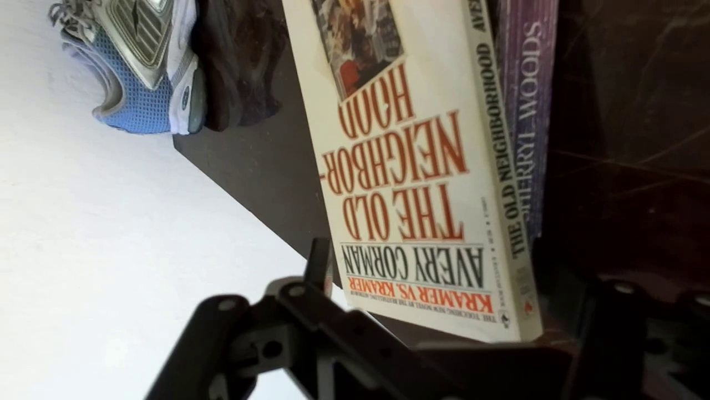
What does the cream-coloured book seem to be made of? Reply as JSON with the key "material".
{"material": "paper"}
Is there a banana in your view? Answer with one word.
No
Q: distance between the blue-grey sneaker located at (141,71) and the top book located at (400,166)? A rough figure will do.
38 cm.
Roughly how far is point (669,76) from point (56,220) in the actual scene? A rough figure will do.
74 cm.
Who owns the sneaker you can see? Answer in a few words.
Can't tell from the photo.
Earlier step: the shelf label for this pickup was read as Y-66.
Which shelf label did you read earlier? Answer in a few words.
Shelf label Y-66
